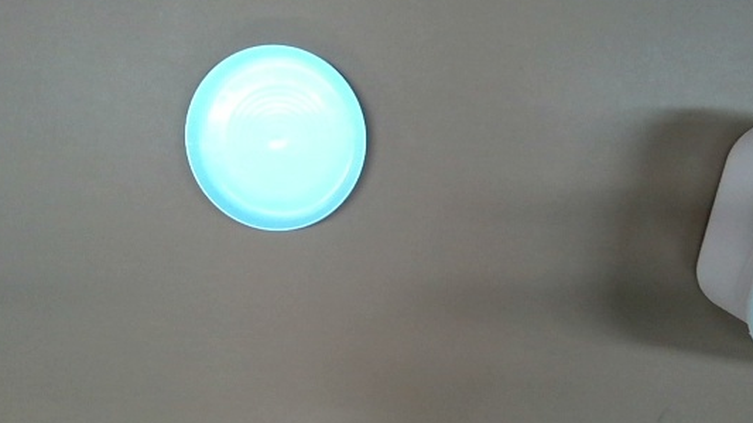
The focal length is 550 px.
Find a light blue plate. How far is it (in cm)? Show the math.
Position in the image: (276, 126)
Edge pixels: (275, 45), (275, 229)
Span in the image = 229 - 45 = 184 px
Actual span ≈ 18.4 cm
Distance = focal length × actual span / span in the image = 550 × 18.4 / 184 = 55.0 cm
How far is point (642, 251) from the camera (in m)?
0.585
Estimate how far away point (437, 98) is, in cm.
55.9
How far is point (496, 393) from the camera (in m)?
0.623
